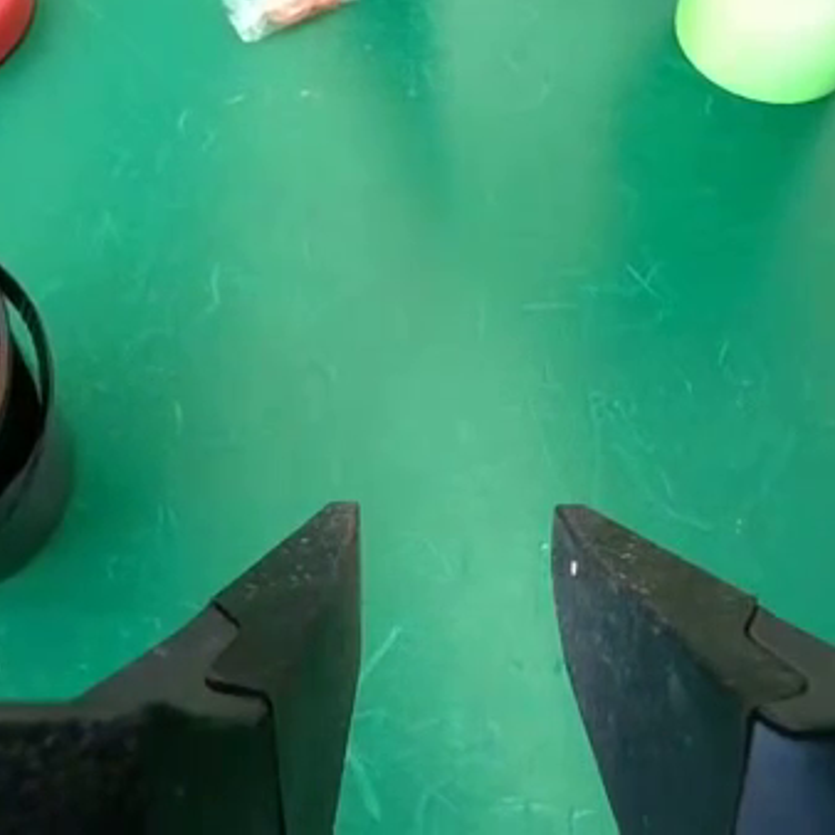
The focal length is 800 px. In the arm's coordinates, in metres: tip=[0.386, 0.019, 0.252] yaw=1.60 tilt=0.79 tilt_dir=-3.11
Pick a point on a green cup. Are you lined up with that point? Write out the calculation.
Green cup: at (789, 8)
Going straight down, the gripper lands at: (417, 698)
Gap right in the image ≈ 0.190 m
Gap up in the image ≈ 0.316 m
Image right, in the arm's axes = (cos(yaw), sin(yaw)) = (cos(1.60), sin(1.60)) = (-0.029, 1.000)
Image up, in the arm's axes = (-sin(yaw), cos(yaw)) = (-1.000, -0.029)
Move = gap right × image right + gap up × image up = 0.190 × (-0.029, 1.000) + 0.316 × (-1.000, -0.029) = (-0.322, 0.181) m
Goal = tip + move = (0.386, 0.019) + (-0.322, 0.181) = (0.064, 0.200) m
Length of the move = √((-0.322)² + 0.181²) = 0.369 m
Lined up (within 0.02 m)? 0.369 ≥ 0.02, so no
